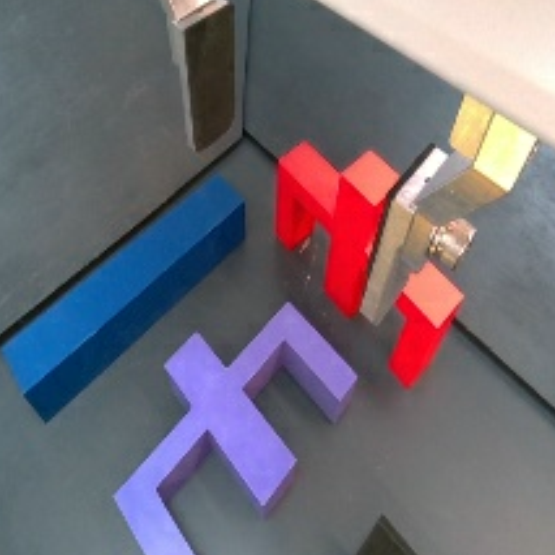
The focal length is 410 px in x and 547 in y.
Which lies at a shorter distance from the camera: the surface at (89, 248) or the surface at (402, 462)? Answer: The surface at (402, 462)
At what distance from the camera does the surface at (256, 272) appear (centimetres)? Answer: ~36.2 cm
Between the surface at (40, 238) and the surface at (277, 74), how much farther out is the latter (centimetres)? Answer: ~7.7 cm
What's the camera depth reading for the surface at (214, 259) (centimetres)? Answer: ~35.8 cm
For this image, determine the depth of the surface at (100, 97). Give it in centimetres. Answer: ~35.2 cm
